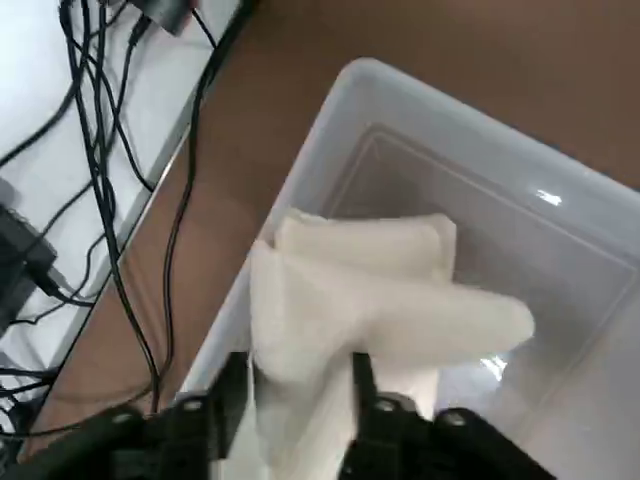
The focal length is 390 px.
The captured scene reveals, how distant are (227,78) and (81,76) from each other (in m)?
0.14

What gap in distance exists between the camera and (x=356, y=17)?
288 millimetres

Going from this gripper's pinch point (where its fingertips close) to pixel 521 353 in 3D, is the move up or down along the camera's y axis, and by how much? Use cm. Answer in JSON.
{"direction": "down", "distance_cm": 3.1}

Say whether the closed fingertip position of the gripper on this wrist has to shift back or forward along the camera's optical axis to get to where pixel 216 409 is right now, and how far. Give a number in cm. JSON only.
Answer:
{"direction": "back", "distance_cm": 4.3}

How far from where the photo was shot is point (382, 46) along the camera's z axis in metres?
0.29

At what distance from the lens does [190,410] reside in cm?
10.5

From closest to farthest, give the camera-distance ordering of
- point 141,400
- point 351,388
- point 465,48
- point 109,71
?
point 351,388 → point 465,48 → point 109,71 → point 141,400

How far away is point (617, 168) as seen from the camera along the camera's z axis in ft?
0.87

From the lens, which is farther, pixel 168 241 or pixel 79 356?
pixel 79 356

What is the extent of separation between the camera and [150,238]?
337 millimetres

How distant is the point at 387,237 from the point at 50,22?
36.5 centimetres

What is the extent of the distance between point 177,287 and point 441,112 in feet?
0.84

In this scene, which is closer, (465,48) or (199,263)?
(465,48)

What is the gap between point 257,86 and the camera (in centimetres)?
30.7

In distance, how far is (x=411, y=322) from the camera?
14.8cm

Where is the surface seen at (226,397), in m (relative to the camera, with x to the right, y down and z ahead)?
(-0.030, 0.047, 0.121)

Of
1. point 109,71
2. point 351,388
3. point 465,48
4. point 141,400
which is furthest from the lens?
point 141,400

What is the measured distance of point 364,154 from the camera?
29.8 cm

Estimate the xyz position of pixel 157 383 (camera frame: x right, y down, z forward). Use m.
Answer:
(-0.148, 0.124, 0.347)

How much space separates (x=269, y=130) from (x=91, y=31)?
0.591 feet

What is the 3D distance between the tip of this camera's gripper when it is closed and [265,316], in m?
0.03

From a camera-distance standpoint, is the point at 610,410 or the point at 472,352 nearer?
the point at 472,352

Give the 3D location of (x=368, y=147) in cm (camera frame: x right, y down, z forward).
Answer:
(3.6, -7.5, 29.7)

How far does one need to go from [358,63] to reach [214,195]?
0.17 m

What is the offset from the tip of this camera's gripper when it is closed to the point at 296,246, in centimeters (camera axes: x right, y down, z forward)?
(-0.3, -5.0, 1.1)

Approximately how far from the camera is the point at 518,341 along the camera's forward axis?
15.3cm

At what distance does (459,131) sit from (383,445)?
179 mm
